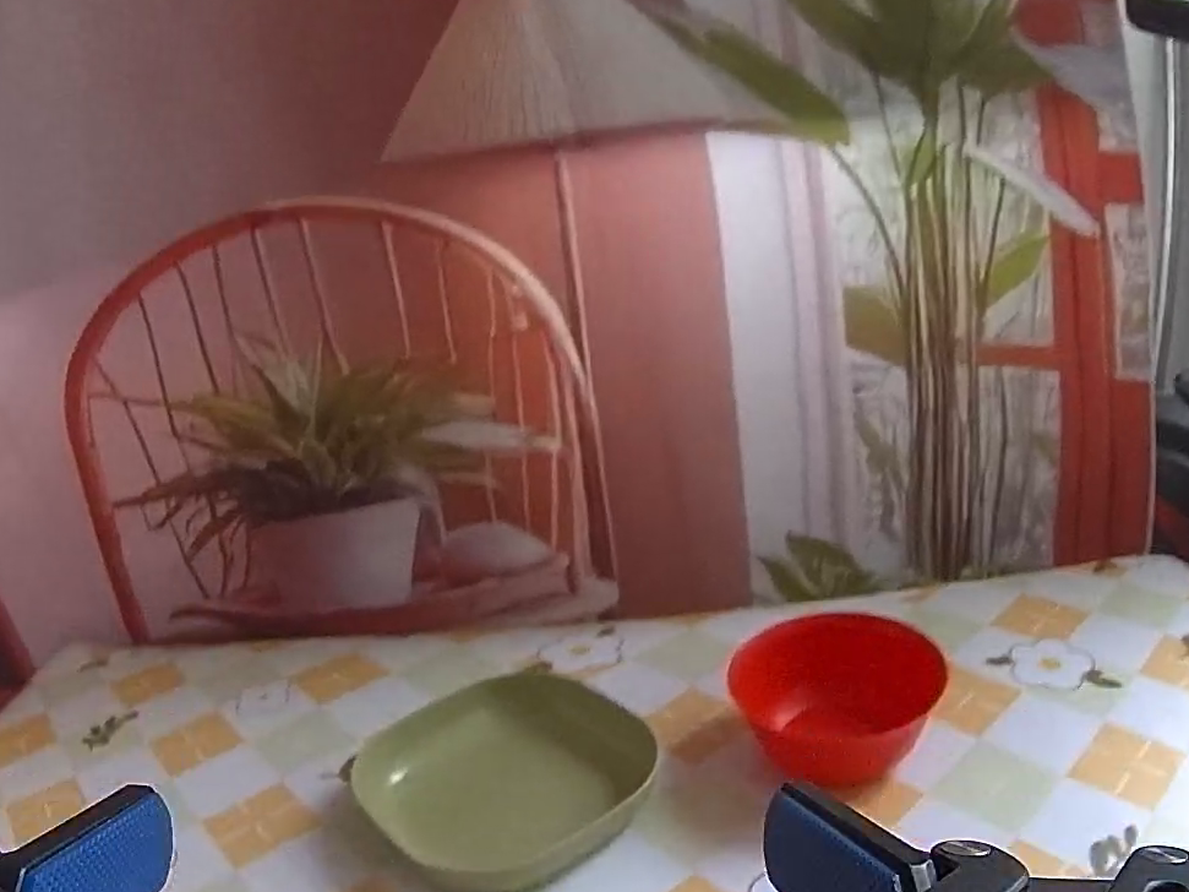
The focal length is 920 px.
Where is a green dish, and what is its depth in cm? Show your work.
Pixel: (512, 778)
Edge pixels: (394, 844), (629, 712)
Apparent span = sqrt((629 - 394)**2 + (844 - 712)**2) = 270 px
Physical span ~ 14.2 cm
Distance from the camera = focal length * physical span / apparent span = 920 * 14.2 / 270 = 48.4 cm
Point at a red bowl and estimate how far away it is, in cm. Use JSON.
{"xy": [839, 695], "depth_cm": 48.5}
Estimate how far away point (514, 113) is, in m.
0.571
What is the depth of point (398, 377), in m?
0.672
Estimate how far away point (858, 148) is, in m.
0.578
